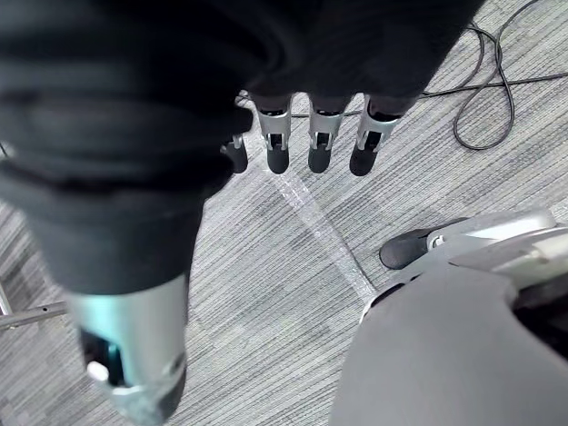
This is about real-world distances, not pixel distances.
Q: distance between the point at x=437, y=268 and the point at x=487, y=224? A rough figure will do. 12 centimeters
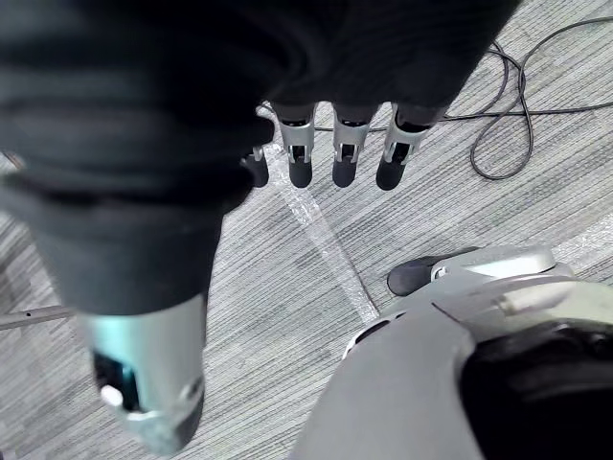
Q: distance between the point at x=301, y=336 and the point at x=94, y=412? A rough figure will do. 66 centimeters
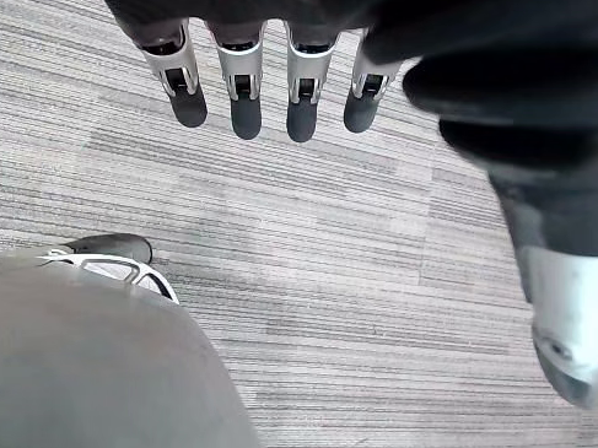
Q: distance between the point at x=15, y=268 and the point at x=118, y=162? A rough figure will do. 41 centimeters
